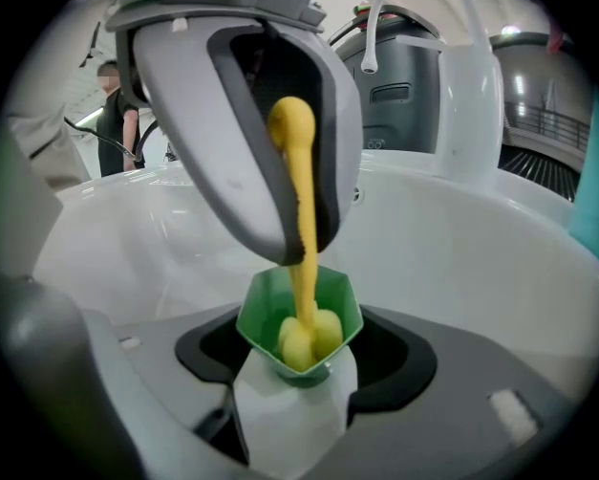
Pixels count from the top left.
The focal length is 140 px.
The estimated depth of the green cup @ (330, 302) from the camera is 104 mm.
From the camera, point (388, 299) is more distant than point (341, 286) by 25 mm.
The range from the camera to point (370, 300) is 142 mm.
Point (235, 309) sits 67 mm from the camera.
